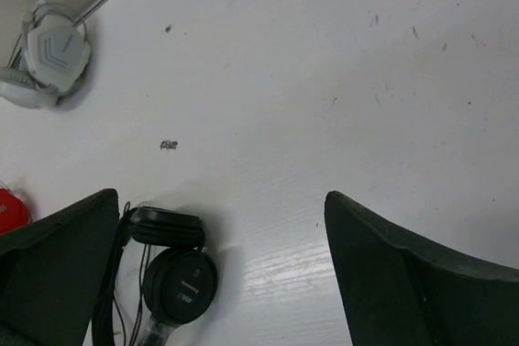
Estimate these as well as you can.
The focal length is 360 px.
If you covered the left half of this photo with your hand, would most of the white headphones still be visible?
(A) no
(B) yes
A
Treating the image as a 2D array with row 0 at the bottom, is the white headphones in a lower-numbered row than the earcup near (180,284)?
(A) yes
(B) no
B
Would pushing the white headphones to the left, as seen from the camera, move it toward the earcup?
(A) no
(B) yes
A
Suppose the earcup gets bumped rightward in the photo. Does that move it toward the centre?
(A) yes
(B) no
A
